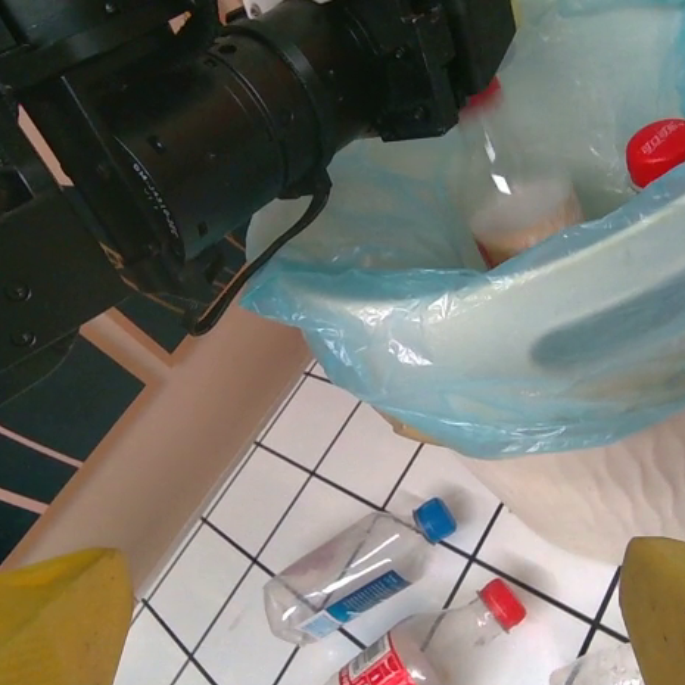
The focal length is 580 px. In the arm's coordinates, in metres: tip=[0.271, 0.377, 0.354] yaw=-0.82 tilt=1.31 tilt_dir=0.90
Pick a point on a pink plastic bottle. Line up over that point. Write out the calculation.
Pink plastic bottle: pixel (416, 666)
Going straight down, the gripper lands: below the image
Error right in the image ≈ -0.128 m
Error up in the image ≈ 0.090 m
Image right, in the arm's axes = (cos(yaw), sin(yaw)) = (cos(-0.82), sin(-0.82)) = (0.682, -0.731)
Image up, in the arm's axes = (-sin(yaw), cos(yaw)) = (0.731, 0.682)
Move = error right × image right + error up × image up = -0.128 × (0.682, -0.731) + 0.090 × (0.731, 0.682) = (-0.022, 0.155) m
New position = tip + move = (0.271, 0.377) + (-0.022, 0.155) = (0.249, 0.532) m
Length of the move = √((-0.022)² + 0.155²) = 0.157 m
Lined up to begin with (within 0.02 m)? 0.157 ≥ 0.02, so no
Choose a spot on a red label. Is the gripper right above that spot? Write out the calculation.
Red label: pixel (374, 681)
Going straight down, the gripper lands: below the image
Error right in the image ≈ -0.151 m
Error up in the image ≈ 0.080 m
Image right, in the arm's axes = (cos(yaw), sin(yaw)) = (cos(-0.82), sin(-0.82)) = (0.682, -0.731)
Image up, in the arm's axes = (-sin(yaw), cos(yaw)) = (0.731, 0.682)
Move = error right × image right + error up × image up = -0.151 × (0.682, -0.731) + 0.080 × (0.731, 0.682) = (-0.045, 0.165) m
New position = tip + move = (0.271, 0.377) + (-0.045, 0.165) = (0.226, 0.542) m
Length of the move = √((-0.045)² + 0.165²) = 0.171 m
Lined up (within 0.02 m)? 0.171 ≥ 0.02, so no
